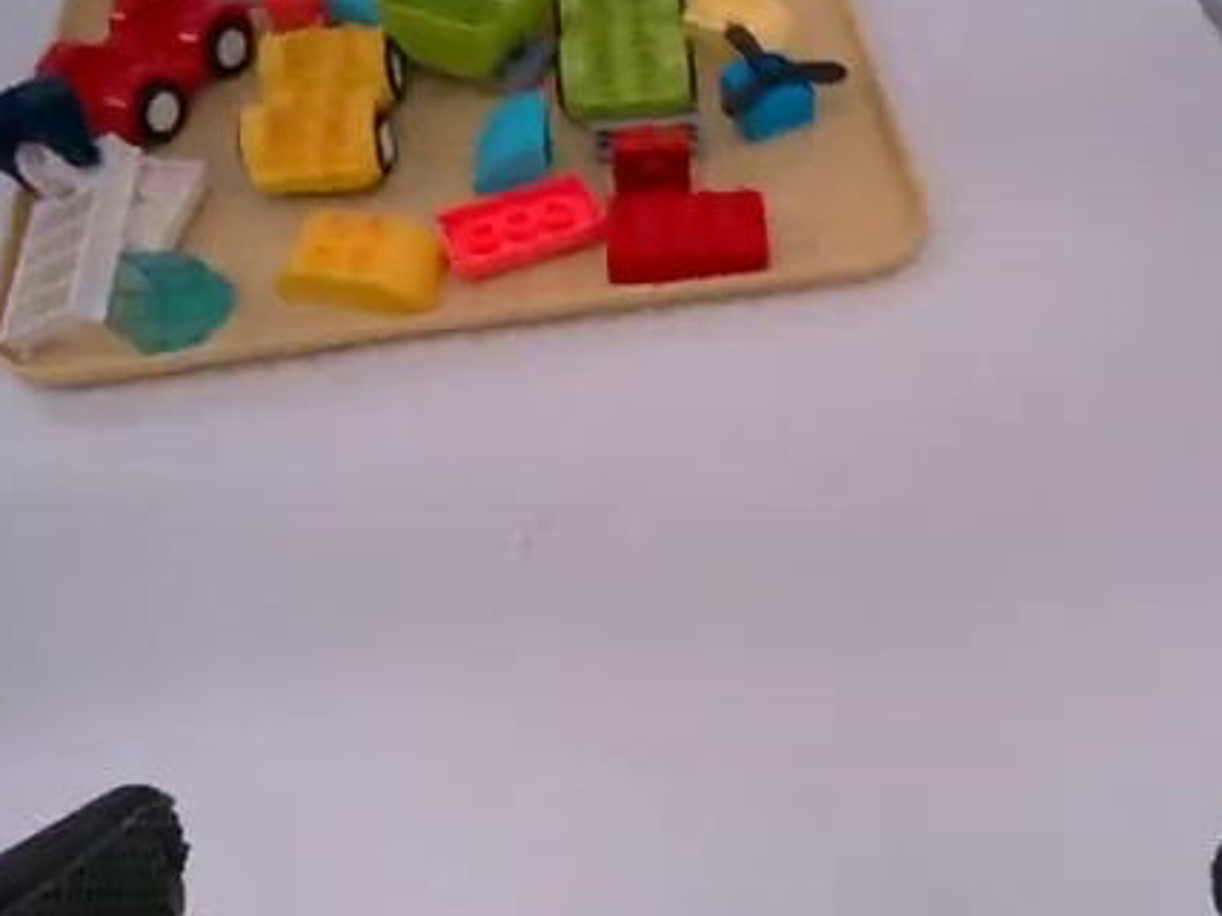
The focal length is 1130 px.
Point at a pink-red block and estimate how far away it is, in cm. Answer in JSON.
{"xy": [536, 221], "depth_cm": 46.2}
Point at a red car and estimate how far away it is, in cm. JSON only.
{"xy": [173, 41], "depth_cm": 50.5}
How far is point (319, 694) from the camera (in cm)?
36.6
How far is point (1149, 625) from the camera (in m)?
0.38
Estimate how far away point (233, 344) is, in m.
0.43
